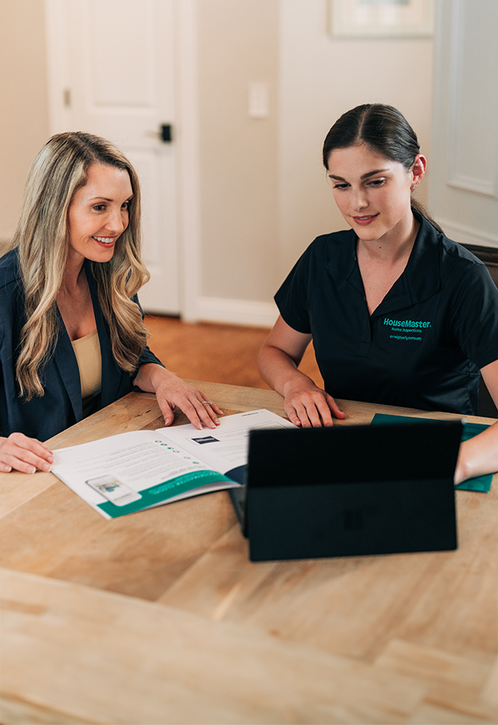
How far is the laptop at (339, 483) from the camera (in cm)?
101.1
